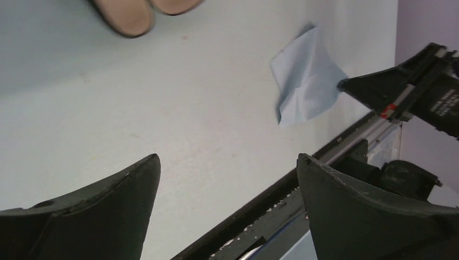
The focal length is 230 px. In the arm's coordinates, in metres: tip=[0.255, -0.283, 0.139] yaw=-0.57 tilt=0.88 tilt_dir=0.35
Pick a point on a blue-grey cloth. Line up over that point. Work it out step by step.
Blue-grey cloth: pixel (308, 75)
Spot straight below the gripper: (158, 126)
Offset right in the image ≈ 0.252 m
Offset up in the image ≈ 0.056 m
Image right, in the arm's axes = (cos(yaw), sin(yaw)) = (cos(-0.57), sin(-0.57)) = (0.842, -0.540)
Image up, in the arm's axes = (-sin(yaw), cos(yaw)) = (0.540, 0.842)
Move = offset right × image right + offset up × image up = 0.252 × (0.842, -0.540) + 0.056 × (0.540, 0.842) = (0.242, -0.089) m
Goal = tip + move = (0.255, -0.283) + (0.242, -0.089) = (0.497, -0.372) m
Distance to move = √(0.242² + (-0.089)²) = 0.258 m
Lined up to begin with (within 0.02 m)? 0.258 ≥ 0.02, so no
